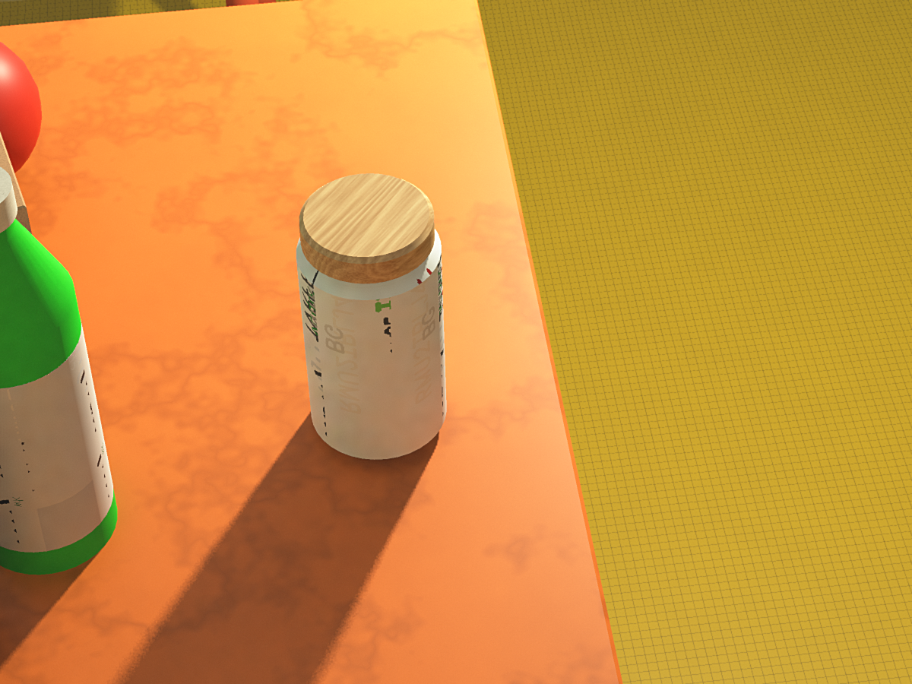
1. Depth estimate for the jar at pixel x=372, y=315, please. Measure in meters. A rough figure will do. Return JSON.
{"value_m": 0.91}
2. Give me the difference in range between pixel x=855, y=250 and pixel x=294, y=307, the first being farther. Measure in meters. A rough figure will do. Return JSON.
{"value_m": 1.20}
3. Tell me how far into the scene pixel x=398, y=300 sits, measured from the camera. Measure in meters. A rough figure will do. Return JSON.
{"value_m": 0.91}
